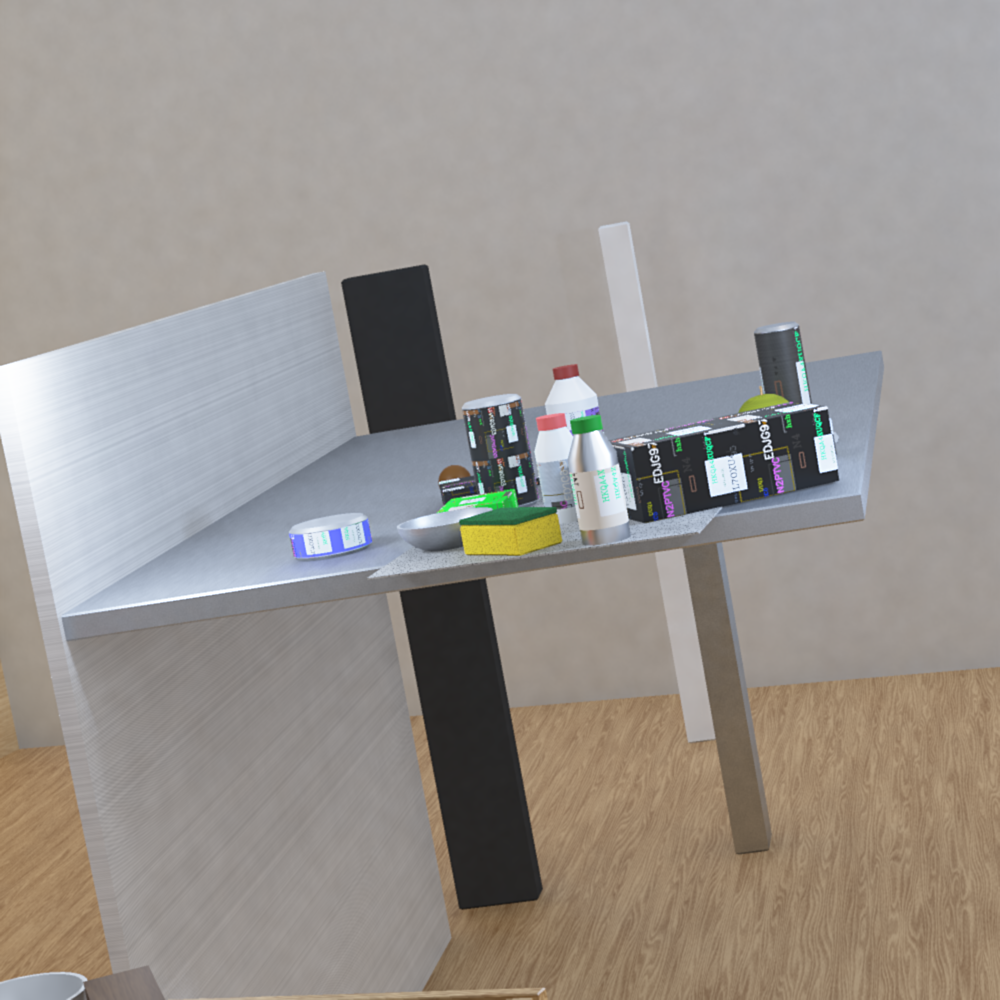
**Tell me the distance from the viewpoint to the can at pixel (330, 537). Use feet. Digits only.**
8.7

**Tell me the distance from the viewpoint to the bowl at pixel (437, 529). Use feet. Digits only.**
8.3

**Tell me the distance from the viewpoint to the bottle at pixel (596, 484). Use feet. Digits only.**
7.9

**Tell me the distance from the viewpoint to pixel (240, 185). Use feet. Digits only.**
18.8

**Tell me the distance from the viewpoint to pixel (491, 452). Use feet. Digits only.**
9.0

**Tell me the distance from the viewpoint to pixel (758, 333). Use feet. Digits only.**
9.6

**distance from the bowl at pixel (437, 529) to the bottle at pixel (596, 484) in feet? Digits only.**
0.7

